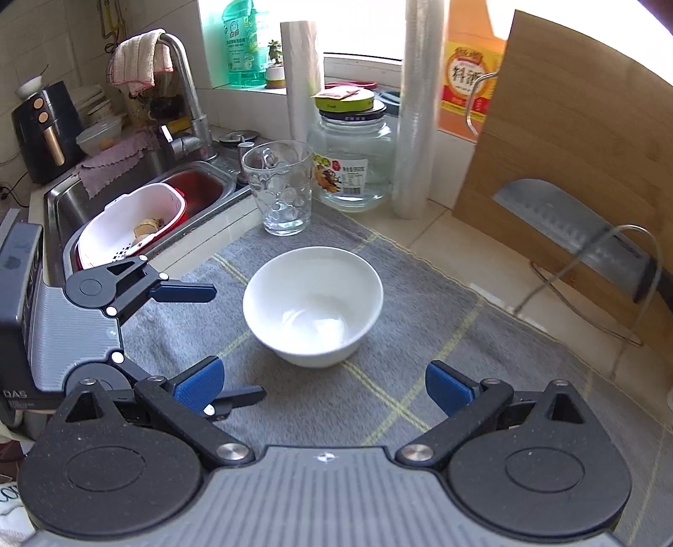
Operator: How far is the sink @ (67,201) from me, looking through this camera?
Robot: 63.2cm
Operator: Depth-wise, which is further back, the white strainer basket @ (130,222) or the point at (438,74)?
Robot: The white strainer basket @ (130,222)
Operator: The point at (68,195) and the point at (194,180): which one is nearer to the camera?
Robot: The point at (194,180)
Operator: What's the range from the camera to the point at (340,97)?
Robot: 31.2cm
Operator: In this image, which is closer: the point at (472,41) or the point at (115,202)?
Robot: The point at (472,41)
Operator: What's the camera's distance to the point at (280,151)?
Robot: 36.5cm
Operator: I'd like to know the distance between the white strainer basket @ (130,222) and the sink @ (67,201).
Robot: 37.5cm
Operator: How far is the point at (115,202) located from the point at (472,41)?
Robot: 62.9cm
